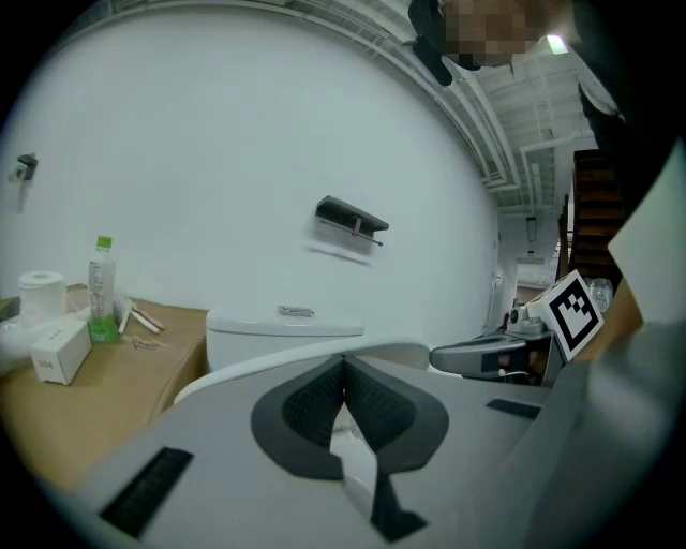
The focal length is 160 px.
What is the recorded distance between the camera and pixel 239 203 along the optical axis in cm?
44.7

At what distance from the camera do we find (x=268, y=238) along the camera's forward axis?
19.81 inches

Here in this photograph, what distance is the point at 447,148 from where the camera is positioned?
1103 millimetres

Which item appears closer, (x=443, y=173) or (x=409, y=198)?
(x=409, y=198)

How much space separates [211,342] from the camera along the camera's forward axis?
0.241 m

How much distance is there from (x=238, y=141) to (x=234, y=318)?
59.5 cm

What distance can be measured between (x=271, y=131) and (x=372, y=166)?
0.474 meters

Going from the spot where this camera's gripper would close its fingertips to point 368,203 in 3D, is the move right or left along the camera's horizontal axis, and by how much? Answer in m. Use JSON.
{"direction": "right", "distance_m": 0.113}

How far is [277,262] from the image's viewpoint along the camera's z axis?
20.56 inches

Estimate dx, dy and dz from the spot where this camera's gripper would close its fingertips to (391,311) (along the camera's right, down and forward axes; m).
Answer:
(0.253, 0.135, 0.695)

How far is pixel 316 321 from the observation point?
0.365m

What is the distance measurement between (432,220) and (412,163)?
387 millimetres

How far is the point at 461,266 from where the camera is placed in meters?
1.221

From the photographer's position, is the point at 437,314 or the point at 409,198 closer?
the point at 409,198

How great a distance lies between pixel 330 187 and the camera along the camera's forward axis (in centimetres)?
59.7

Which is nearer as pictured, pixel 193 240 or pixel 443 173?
pixel 193 240

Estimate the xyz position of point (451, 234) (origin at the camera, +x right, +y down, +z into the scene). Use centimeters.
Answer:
(86.4, -32.1, 110.3)

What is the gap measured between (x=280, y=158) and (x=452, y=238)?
1.270m

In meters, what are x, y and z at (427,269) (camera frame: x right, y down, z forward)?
(0.536, -0.034, 0.941)

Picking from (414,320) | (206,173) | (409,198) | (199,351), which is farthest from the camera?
(414,320)

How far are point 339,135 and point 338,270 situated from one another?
2.015ft

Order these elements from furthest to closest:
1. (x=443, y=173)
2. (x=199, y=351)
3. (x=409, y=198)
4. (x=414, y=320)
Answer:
(x=443, y=173) > (x=414, y=320) > (x=409, y=198) > (x=199, y=351)

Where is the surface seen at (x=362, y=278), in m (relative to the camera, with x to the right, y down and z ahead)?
(0.094, 0.014, 0.700)

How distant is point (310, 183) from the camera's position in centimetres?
55.6

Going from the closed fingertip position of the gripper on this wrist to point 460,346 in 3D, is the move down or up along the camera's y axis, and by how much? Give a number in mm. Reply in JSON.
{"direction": "down", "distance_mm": 27}

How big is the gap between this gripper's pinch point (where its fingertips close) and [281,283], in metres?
0.475

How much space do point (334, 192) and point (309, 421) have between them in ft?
2.232
